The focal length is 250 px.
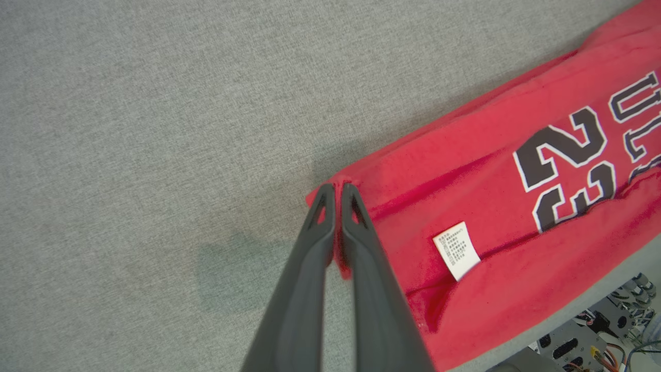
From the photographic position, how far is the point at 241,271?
0.537 feet

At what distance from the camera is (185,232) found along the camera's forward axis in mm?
159

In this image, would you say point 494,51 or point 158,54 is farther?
point 494,51

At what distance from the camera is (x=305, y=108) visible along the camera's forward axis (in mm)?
162

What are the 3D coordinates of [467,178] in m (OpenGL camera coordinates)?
(0.095, 0.000, -0.173)

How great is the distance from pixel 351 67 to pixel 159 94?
0.122 m

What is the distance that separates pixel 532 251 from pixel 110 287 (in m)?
0.291

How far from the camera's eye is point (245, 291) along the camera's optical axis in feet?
0.541

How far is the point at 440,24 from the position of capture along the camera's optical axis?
17.1 cm

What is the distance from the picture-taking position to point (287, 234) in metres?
0.165

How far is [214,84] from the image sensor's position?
6.16 inches

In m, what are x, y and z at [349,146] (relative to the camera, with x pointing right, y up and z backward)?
(0.013, 0.021, -0.166)

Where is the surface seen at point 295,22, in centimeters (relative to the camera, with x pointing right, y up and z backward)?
(-2.2, 10.0, -16.1)

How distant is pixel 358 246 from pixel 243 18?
0.160m

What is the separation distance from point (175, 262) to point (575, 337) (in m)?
0.585

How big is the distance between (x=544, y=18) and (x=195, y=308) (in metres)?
0.322

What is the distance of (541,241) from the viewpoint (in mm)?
181

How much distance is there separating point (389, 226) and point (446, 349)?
10.3cm

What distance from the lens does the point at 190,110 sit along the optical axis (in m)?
0.156
